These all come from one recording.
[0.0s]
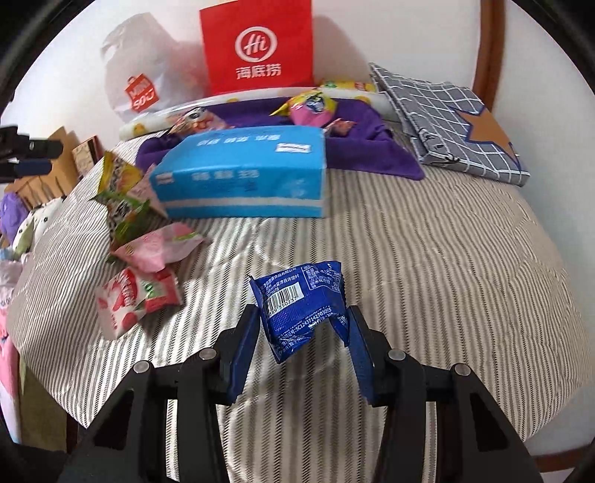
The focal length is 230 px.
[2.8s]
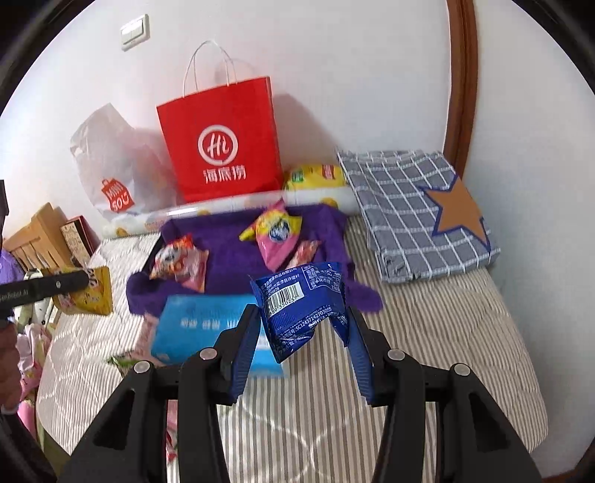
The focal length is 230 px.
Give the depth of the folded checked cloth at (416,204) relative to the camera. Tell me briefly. It's 39.6 centimeters away.
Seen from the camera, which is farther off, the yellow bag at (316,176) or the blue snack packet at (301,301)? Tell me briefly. The yellow bag, I'd say.
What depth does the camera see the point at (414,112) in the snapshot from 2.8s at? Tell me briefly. Somewhere near 44.8 centimeters.
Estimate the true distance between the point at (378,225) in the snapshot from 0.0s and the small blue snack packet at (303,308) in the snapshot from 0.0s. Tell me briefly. The distance is about 12.8 centimeters.
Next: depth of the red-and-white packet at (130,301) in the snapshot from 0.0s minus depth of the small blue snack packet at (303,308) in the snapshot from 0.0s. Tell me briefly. It's 2.1 centimeters deeper.
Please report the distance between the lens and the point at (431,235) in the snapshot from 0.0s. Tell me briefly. Roughly 19.2 centimeters.
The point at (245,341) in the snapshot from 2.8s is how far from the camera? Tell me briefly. It's about 8.5 centimeters away.
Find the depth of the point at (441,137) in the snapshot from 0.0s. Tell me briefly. The camera is 25.8 centimeters from the point at (441,137) in the snapshot from 0.0s.
